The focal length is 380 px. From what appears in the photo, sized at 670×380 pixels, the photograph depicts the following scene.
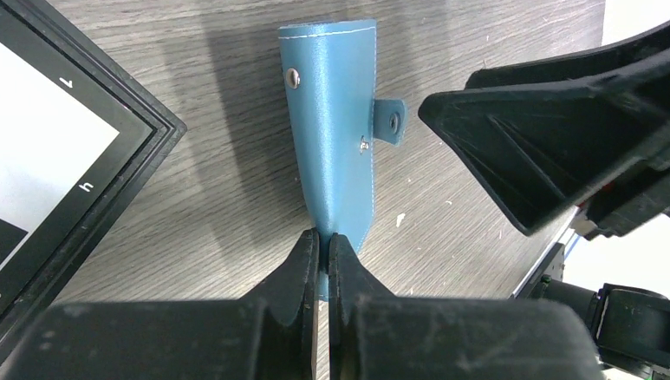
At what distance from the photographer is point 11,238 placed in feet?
0.32

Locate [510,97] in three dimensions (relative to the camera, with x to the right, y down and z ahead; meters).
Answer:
(0.073, -0.039, 0.157)

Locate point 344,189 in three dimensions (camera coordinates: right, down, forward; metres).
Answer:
(0.004, 0.000, 0.146)

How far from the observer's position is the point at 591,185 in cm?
14.1

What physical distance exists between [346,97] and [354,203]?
0.05 meters

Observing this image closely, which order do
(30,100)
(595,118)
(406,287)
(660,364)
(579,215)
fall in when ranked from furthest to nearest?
1. (660,364)
2. (406,287)
3. (579,215)
4. (595,118)
5. (30,100)

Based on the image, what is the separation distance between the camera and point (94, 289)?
0.428ft

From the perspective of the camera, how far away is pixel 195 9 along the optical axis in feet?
0.46

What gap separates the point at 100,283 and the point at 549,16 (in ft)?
1.52

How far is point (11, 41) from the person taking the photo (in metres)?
0.09

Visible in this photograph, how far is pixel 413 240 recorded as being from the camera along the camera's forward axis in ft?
0.90

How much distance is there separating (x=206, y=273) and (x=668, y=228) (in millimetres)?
762

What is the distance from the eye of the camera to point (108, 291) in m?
0.13

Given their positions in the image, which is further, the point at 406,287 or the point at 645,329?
the point at 645,329

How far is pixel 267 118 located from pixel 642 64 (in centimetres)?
14.2

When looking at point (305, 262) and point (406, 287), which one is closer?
point (305, 262)

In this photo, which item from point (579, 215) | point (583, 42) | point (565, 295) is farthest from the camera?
point (583, 42)

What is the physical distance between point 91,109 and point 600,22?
2.150 feet

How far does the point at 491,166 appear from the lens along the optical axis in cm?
17.5

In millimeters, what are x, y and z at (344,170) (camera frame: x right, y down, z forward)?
(4, -7, 144)

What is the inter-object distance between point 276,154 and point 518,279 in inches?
15.41

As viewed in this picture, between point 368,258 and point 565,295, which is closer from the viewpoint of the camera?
point 368,258

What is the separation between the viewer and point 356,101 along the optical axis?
0.15m
